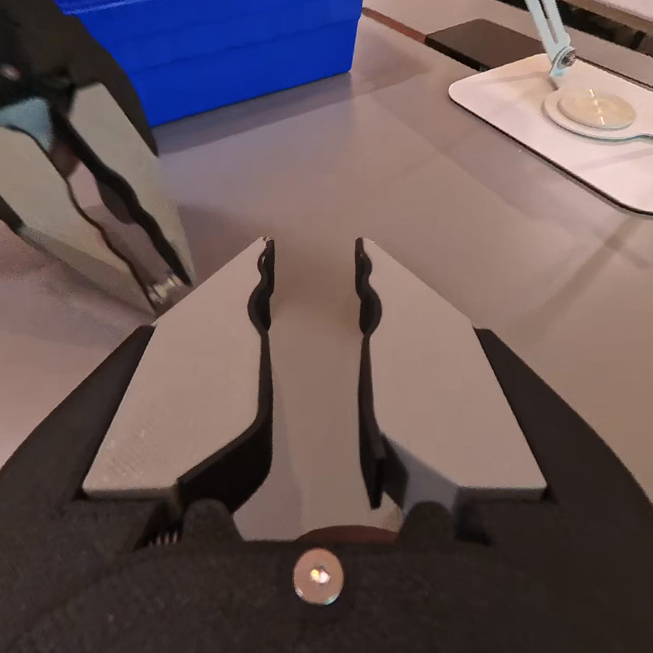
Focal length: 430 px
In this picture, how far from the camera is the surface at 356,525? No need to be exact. Roughly 19 centimetres.
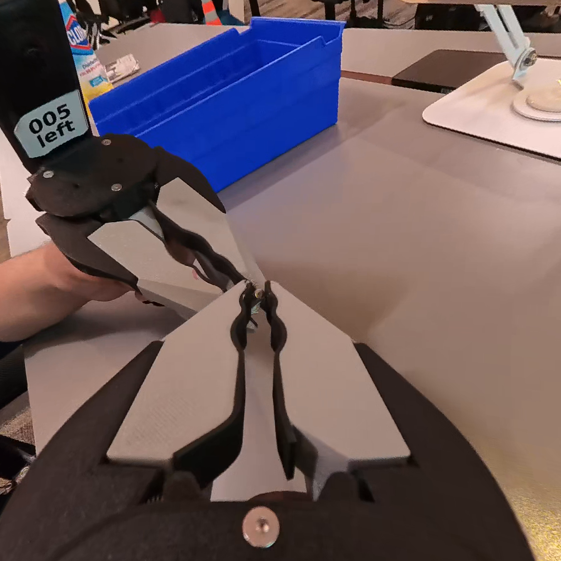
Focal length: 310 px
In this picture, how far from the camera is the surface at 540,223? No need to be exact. Roughly 27 centimetres.
